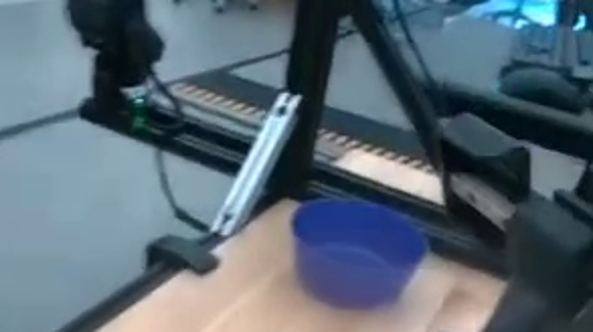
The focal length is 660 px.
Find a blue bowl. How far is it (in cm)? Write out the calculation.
Pixel: (361, 245)
Edges: (296, 254), (426, 254)
Apparent size = 426 − 296 = 130 px
Real size ≈ 11.1 cm
Distance from the camera = focal length × real size ÷ apparent size = 660 × 11.1 ÷ 130 = 56.4 cm
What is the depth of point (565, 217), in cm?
22.4
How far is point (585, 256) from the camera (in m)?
0.213
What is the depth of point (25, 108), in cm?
297.8
